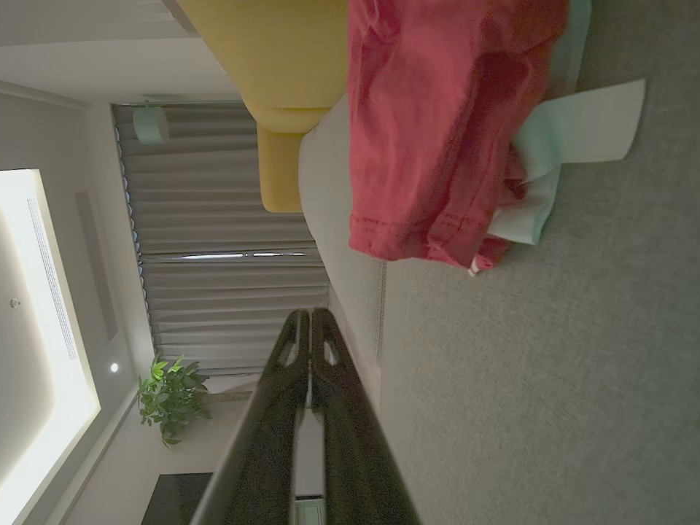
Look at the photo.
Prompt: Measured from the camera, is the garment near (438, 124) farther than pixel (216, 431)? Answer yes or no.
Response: No

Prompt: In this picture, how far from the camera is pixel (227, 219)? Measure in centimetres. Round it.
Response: Its depth is about 358cm.

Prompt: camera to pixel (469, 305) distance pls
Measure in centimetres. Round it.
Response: Roughly 22cm from the viewpoint.

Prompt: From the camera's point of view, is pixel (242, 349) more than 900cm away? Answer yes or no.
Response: No

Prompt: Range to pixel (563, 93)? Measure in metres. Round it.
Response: Roughly 0.15m.

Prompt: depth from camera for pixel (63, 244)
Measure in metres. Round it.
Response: The depth is 2.73m.

